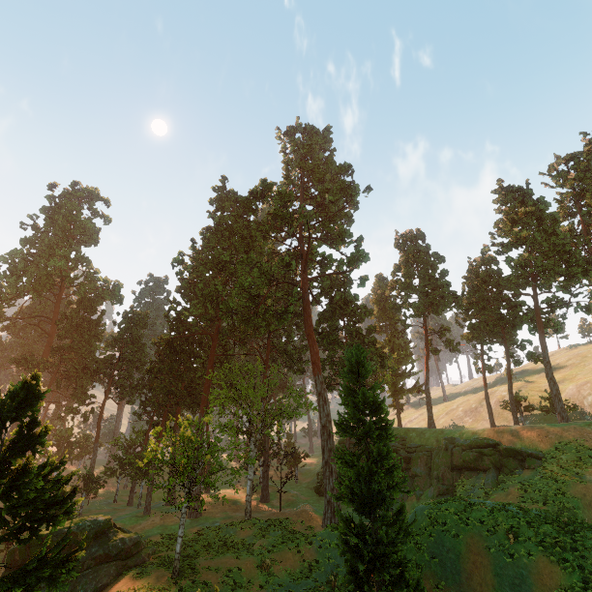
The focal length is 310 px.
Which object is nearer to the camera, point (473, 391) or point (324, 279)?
point (324, 279)

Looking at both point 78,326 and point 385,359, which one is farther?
point 78,326

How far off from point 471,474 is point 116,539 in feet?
103

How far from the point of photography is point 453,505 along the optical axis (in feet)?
70.1

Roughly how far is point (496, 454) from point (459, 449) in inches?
158

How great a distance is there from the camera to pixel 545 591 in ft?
51.7

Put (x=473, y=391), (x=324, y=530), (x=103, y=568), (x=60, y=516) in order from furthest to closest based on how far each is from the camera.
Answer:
(x=473, y=391), (x=324, y=530), (x=103, y=568), (x=60, y=516)

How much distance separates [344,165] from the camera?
41.4m

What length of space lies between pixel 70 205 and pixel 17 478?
62877 millimetres

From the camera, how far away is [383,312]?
61.1 meters

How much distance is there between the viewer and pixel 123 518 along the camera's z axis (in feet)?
114

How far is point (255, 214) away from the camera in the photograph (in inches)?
1466

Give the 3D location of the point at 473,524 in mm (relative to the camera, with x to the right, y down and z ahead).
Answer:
(11303, 14587, 19756)

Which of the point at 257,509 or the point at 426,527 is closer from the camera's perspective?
the point at 426,527

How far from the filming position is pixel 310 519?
3234 cm

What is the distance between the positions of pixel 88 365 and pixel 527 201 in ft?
220

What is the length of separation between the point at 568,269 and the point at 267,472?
42.4m

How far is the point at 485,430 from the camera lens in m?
34.0

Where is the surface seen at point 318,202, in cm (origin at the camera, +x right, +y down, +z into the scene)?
(327, -1355, 4506)

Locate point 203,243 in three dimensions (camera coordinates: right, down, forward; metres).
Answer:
(-13.57, -7.72, 45.29)

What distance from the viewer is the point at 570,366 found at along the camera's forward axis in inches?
2319

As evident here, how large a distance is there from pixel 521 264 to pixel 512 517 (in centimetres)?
2667

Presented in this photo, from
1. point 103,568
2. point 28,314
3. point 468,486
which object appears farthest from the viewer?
point 28,314
